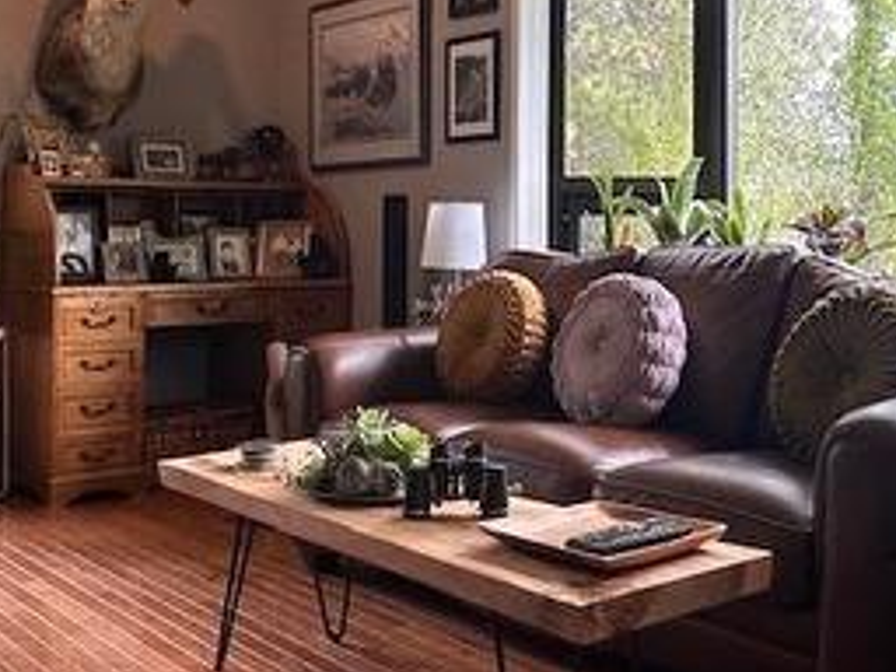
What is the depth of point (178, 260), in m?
5.008
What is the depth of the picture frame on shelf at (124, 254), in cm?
484.0
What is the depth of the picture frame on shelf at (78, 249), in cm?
471.9
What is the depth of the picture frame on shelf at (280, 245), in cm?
522.7
